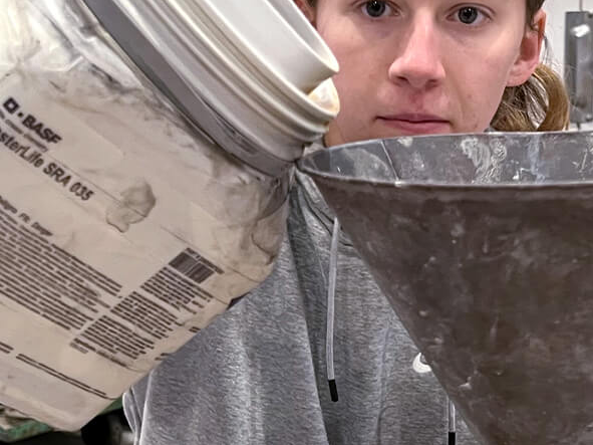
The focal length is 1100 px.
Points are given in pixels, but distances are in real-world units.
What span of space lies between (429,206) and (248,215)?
12 centimetres

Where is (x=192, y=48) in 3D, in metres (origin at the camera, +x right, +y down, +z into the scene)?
(-0.05, -0.09, 0.58)

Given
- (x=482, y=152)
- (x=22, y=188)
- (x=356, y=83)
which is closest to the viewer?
(x=22, y=188)

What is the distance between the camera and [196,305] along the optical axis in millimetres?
664

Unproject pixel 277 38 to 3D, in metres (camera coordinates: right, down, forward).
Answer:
(-0.01, -0.10, 0.61)

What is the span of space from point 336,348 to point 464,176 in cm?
35

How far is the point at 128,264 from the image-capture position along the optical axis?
0.63 m

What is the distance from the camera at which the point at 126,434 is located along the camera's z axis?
315 centimetres

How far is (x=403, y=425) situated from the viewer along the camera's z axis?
103 cm

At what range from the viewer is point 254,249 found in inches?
25.5

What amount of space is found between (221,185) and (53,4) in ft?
0.43

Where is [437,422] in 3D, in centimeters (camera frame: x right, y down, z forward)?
(13, 19, 103)

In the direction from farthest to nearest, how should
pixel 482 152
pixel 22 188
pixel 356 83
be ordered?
pixel 356 83
pixel 482 152
pixel 22 188

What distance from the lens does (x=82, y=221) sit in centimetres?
62

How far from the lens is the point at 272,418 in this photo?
3.36 ft

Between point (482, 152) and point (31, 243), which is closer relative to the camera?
point (31, 243)

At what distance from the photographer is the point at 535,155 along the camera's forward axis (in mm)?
748

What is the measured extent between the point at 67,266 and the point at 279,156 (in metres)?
0.14

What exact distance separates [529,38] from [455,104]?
0.18 metres

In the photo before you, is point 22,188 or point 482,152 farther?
point 482,152

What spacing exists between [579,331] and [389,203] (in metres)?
0.13

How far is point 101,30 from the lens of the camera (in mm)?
591
